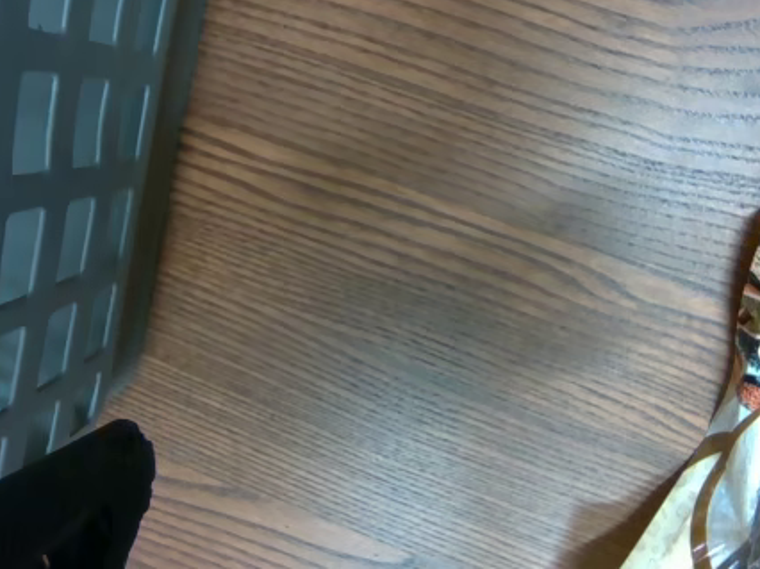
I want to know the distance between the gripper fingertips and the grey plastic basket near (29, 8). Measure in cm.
Approximately 13.9 cm.
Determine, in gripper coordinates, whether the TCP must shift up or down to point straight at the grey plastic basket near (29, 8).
Up.
